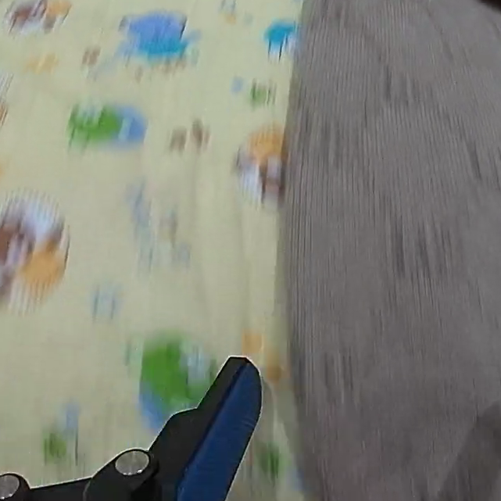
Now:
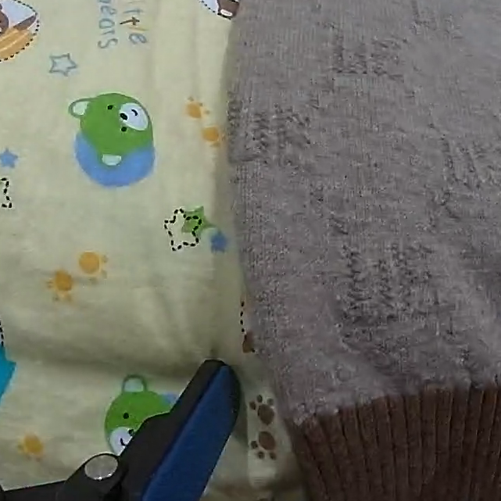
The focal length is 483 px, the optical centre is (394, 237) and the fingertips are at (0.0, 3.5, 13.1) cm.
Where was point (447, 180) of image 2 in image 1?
out of view
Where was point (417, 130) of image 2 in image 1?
[483, 338]
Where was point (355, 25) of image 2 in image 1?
[413, 202]
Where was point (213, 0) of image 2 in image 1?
[255, 178]
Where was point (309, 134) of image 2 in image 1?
[376, 376]
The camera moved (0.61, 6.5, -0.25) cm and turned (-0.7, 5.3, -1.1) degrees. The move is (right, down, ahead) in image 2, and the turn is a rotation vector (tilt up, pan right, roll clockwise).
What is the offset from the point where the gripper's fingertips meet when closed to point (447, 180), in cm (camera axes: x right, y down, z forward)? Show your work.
Same point in image 1: out of view, so can't triangulate
Depth by eye ≈ 15.2 cm
Right of the camera = (x − centre x) × depth ÷ focal length = (447 − 394) × 15.2 ÷ 483 = 1.7 cm
Down from the camera = (y − centre y) × depth ÷ focal length = (180 − 237) × 15.2 ÷ 483 = -1.8 cm
Offset = (right, down, depth) − fingertips = (1.7, -1.8, 15.2) − (0.0, 3.5, 13.1) = (1.7, -5.3, 2.1) cm
Between the fingers? no
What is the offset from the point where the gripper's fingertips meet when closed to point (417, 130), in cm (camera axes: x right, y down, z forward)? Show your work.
Same point in image 1: (483, 338)
Lens distortion: small
Corrected for the turn = (483, 338) rotated by (0.7, -5.3, 1.1) degrees = (435, 332)
Disparity in y = 332 − 130 = 202 px
Pixels from centre = 332 − 237 = 95 px
Depth = (focal length × move down − pixels from centre × move ahead) ÷ disparity = (483 × 6.5 − 95 × (-0.25)) ÷ 202 = (3139.5 − (-23.75)) ÷ 202 = 3163.25 ÷ 202 = 15.7 cm
Right of the camera = (x − centre x) × depth ÷ focal length = (417 − 394) × 15.7 ÷ 483 = 0.7 cm
Down from the camera = (y − centre y) × depth ÷ focal length = (130 − 237) × 15.7 ÷ 483 = -3.5 cm
Offset = (right, down, depth) − fingertips = (0.7, -3.5, 15.7) − (0.0, 3.5, 13.1) = (0.7, -7.0, 2.6) cm
Between the fingers? no
